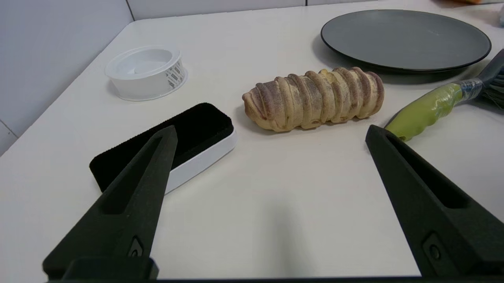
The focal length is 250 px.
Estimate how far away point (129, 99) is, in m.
0.34
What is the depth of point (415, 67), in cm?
33.3
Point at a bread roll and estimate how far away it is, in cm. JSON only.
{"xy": [315, 98], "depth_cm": 24.7}
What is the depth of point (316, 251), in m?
0.17
